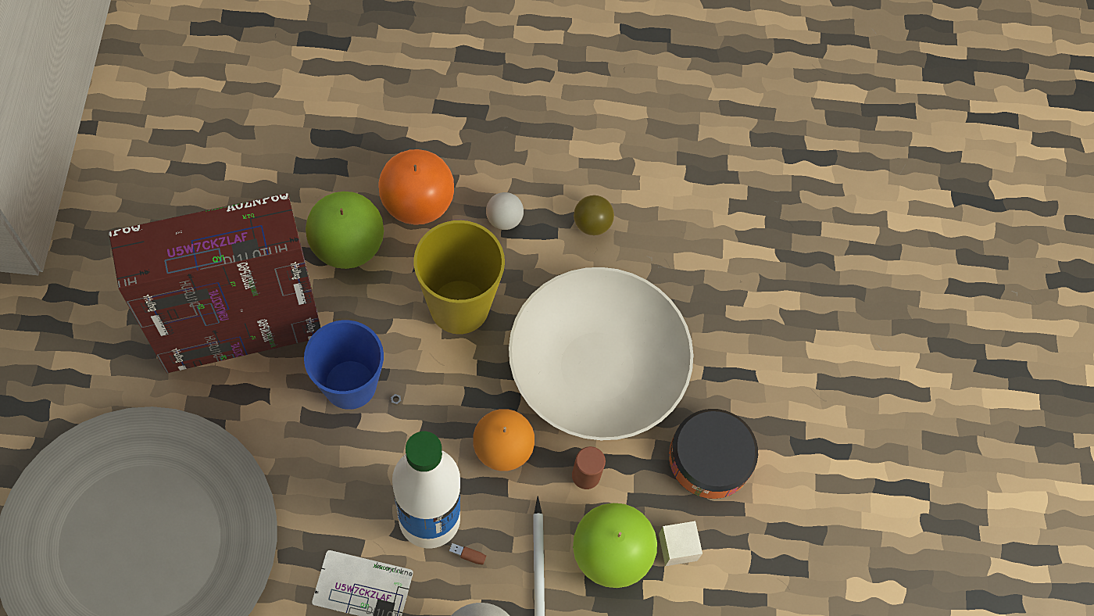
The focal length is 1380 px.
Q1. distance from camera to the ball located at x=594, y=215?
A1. Roughly 1.44 meters from the viewpoint.

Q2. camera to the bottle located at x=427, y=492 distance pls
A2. It's 1.19 meters away.

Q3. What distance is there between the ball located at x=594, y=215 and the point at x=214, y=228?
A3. Around 0.41 meters, point to point.

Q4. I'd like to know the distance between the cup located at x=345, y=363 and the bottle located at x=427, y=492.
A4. About 0.26 meters, straight-line.

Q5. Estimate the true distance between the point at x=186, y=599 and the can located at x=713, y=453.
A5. I'd say 0.52 meters.

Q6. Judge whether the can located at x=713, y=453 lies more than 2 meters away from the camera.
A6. Nope

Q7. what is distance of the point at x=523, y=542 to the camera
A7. Approximately 1.35 meters.

